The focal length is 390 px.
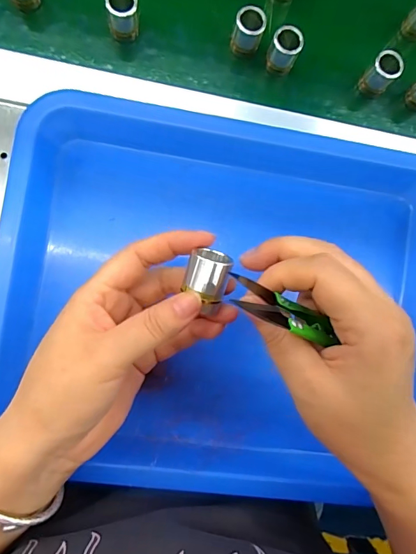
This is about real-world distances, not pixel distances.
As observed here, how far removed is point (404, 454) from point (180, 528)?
13.1 centimetres

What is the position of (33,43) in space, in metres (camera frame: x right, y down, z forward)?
(-0.136, -0.182, 0.306)

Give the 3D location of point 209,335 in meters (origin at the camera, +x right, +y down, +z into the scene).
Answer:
(0.001, 0.033, 0.222)

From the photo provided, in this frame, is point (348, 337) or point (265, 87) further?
point (265, 87)

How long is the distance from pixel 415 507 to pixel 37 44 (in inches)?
15.48

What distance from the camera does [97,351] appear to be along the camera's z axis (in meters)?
0.186

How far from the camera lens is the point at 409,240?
320 mm

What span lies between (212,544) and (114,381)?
112 mm

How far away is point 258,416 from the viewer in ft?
0.956

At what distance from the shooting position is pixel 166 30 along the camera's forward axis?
319 mm

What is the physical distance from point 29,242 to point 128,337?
13.1 centimetres

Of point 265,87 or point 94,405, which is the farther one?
point 265,87

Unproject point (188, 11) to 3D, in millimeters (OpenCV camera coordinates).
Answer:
(-16, -218, 324)

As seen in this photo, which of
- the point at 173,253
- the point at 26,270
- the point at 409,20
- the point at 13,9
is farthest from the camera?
the point at 409,20

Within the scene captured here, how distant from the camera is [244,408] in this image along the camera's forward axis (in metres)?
0.294

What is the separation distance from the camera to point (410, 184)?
1.024 ft

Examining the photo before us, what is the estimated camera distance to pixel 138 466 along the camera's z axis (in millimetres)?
263

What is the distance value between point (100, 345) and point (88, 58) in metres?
0.244

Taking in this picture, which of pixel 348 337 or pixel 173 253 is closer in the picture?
pixel 348 337

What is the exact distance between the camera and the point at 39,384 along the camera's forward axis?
0.185m

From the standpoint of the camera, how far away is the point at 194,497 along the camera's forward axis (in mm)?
278

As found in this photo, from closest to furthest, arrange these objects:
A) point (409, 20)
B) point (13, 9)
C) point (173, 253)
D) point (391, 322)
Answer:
1. point (391, 322)
2. point (173, 253)
3. point (13, 9)
4. point (409, 20)
